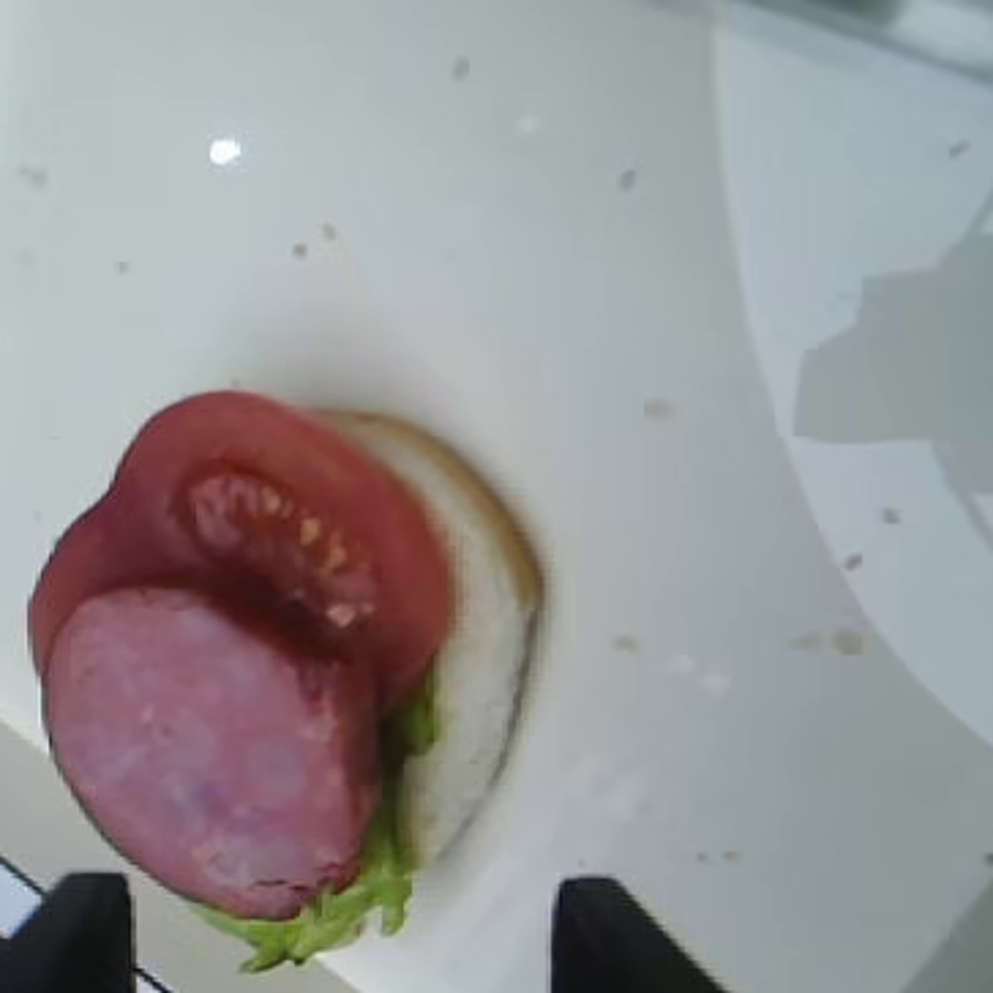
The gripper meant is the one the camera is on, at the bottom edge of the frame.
Query: Looking at this wrist-camera photo, should the end effector go up or down to be pointed right at the long cream-white metal-rimmed tray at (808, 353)?
Result: up
Query: Give the fingertip-relative position of the red tomato slice at (238, 497), gripper frame.
Result: left by 16 mm, up by 13 mm, forward by 108 mm
Query: I need the distance from the fingertips to the round pinkish-brown meat patty.
Result: 106 mm
Query: Could you tell me how far to the left or right the long cream-white metal-rimmed tray is from the fingers?
Result: right by 67 mm
Query: Please tell me the depth of the long cream-white metal-rimmed tray as seen from the camera.
Result: 190 mm
